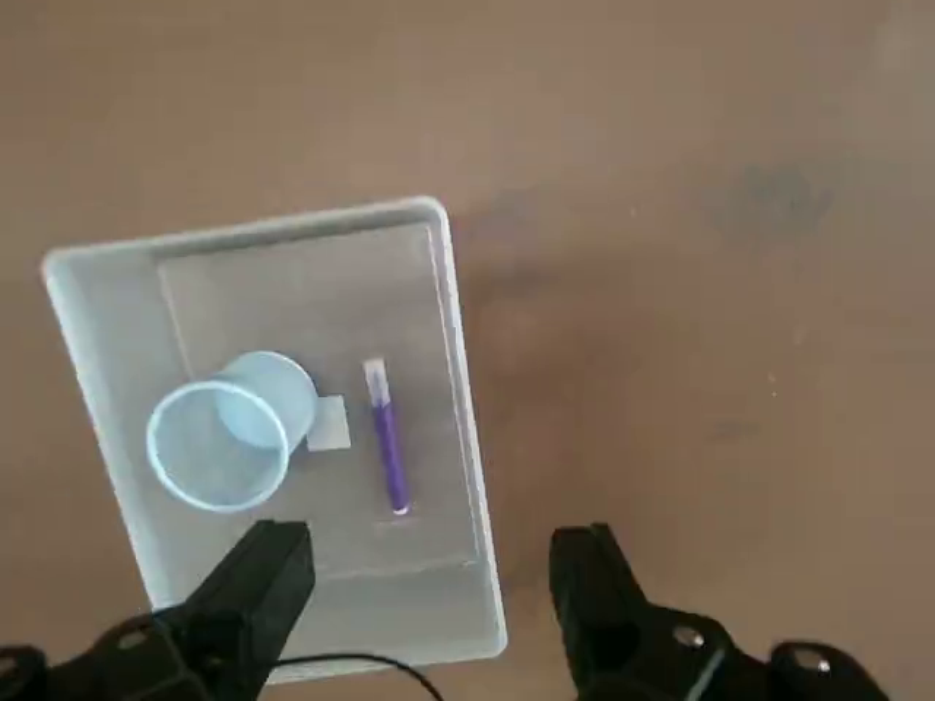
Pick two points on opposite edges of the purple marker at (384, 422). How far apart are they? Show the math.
Real span ≈ 13.7 cm
Edge pixels: (373, 358), (402, 515)
Span in pixels = √((402 - 373)² + (515 - 358)²) = 160 px
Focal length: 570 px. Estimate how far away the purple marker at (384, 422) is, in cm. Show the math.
Depth = focal length × real span / span in pixels = 570 × 13.7 / 160 = 48.8 cm
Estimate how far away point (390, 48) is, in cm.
39.9
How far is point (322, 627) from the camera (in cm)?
45.2
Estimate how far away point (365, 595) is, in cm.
48.1
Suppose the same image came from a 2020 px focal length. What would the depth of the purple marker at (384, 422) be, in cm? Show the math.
Depth = focal length × real span / span in pixels = 2020 × 13.7 / 160 = 173.0 cm
